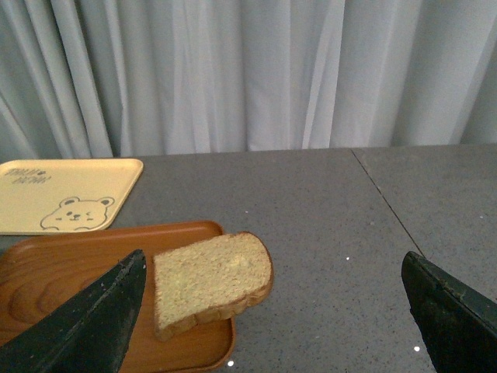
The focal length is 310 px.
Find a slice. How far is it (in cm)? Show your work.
Position in the image: (214, 277)
Opposite edges: (155, 299), (270, 259)
Size in pixels = sqrt((270 - 155)^2 + (299 - 259)^2) = 122 px
Actual size ≈ 13.9 cm
Depth = focal length * actual size / size in pixels = 310 * 13.9 / 122 = 35.3 cm
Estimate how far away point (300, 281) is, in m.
0.391
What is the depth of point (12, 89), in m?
0.601
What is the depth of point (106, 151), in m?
0.683
